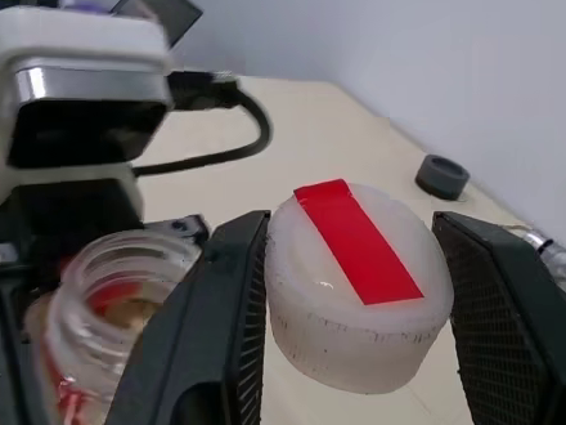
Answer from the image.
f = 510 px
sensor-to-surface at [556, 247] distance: 58.0 centimetres
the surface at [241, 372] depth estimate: 6.3 centimetres
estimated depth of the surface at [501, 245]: 7.7 centimetres
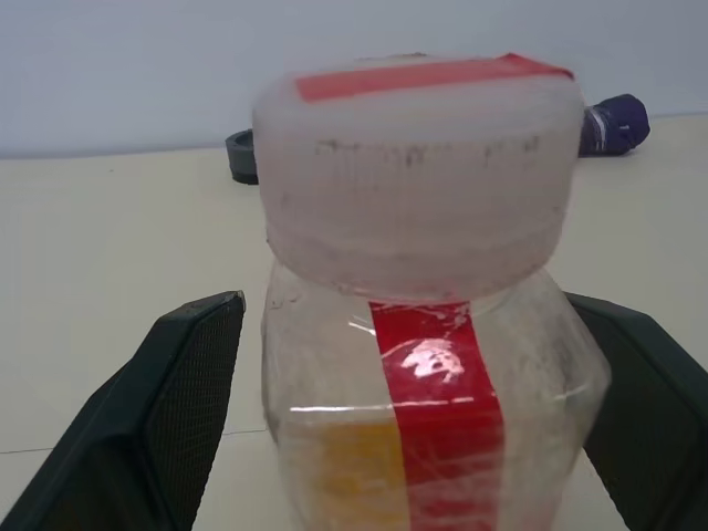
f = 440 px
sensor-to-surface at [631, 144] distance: 43.3 centimetres
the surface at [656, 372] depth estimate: 6.4 centimetres
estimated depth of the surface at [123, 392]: 6.1 centimetres
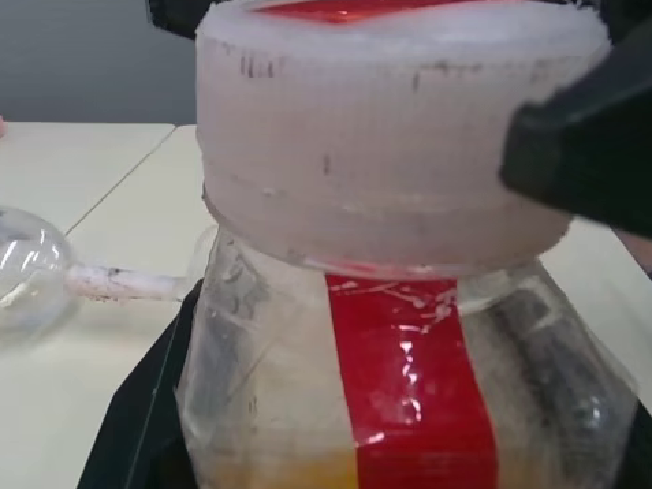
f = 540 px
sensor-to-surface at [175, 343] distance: 7.0 centimetres
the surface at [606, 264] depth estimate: 36.2 centimetres
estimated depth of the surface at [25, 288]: 28.7 centimetres
